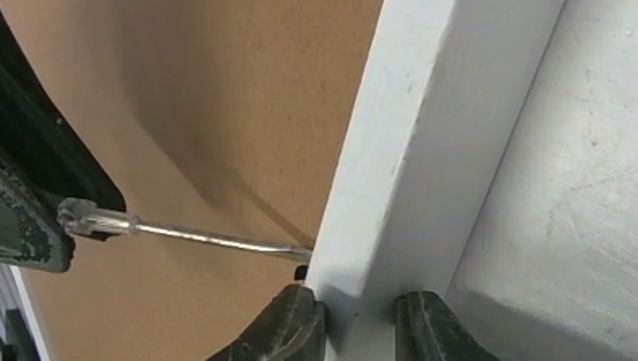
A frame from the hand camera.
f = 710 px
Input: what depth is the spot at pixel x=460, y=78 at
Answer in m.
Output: 0.122 m.
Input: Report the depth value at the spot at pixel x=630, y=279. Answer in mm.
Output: 114 mm.
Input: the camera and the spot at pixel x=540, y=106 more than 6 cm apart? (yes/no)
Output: Yes.
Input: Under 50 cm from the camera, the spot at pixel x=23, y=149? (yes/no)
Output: Yes.
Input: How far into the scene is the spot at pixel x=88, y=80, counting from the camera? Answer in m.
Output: 0.327 m.
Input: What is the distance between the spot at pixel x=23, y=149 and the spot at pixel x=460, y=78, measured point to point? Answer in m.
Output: 0.126 m.
